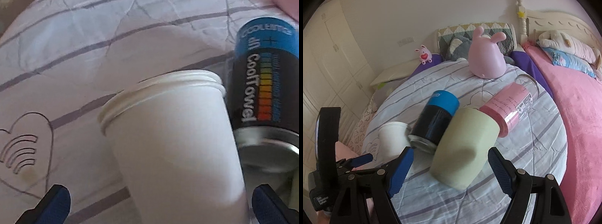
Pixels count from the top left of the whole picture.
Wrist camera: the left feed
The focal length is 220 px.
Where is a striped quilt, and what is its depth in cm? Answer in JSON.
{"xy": [79, 39], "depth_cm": 18.8}
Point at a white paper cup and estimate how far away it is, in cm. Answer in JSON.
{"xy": [182, 174], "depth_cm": 9.0}
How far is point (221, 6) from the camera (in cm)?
23.5
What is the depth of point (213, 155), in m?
0.094
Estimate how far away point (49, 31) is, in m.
0.189
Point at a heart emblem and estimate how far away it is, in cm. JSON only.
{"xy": [20, 154], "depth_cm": 13.7}
